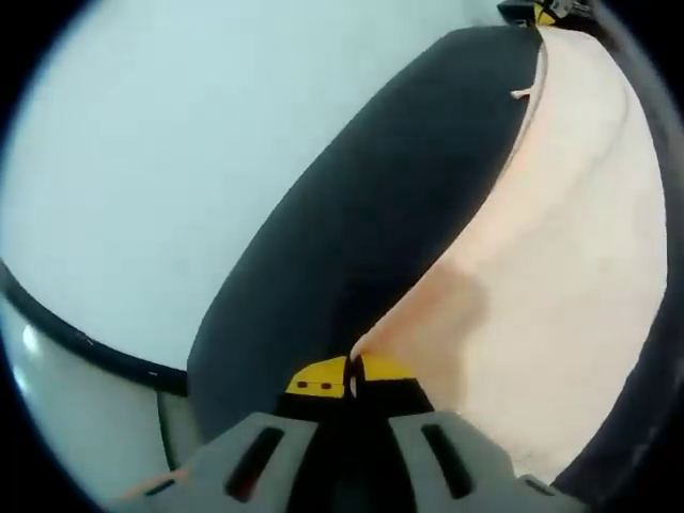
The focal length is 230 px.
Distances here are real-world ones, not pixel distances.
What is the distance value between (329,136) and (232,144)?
0.181 meters

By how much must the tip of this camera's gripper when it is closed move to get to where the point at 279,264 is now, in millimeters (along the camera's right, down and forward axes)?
(-86, -41, 165)

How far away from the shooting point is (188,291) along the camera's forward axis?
1.174 ft

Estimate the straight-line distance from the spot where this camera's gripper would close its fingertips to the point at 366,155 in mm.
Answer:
244

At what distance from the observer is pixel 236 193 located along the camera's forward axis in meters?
0.342

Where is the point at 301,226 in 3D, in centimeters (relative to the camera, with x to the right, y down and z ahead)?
(-6.0, -4.2, 29.9)

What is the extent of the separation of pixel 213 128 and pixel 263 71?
0.128 meters

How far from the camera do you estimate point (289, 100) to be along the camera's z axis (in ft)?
1.023

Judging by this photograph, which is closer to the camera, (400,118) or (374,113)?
(400,118)

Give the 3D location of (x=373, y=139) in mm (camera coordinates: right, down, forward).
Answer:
(38, -168, 290)

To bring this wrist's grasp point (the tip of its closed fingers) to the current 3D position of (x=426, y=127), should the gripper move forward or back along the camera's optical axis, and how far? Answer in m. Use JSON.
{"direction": "forward", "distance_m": 0.091}

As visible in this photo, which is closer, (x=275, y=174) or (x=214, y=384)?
(x=214, y=384)

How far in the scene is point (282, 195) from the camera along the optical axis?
39.1 centimetres

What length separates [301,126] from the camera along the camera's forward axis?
1.145 feet

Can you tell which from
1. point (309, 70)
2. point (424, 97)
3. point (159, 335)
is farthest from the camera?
point (159, 335)

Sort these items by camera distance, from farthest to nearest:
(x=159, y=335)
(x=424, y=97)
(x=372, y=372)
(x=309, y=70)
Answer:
1. (x=159, y=335)
2. (x=309, y=70)
3. (x=424, y=97)
4. (x=372, y=372)

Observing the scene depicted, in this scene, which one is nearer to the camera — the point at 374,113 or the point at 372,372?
the point at 372,372

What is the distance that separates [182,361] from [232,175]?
1.476ft

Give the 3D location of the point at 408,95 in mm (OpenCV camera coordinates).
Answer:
(103, -269, 295)

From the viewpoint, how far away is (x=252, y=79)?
25.8 cm

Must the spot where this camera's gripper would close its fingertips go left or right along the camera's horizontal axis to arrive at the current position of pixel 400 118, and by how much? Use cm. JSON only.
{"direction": "right", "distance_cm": 7.8}

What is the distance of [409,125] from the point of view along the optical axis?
238 millimetres

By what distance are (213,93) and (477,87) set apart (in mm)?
391

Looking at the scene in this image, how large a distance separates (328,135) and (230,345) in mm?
400

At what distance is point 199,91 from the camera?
22.0cm

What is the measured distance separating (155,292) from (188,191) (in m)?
0.204

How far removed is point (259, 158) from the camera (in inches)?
13.26
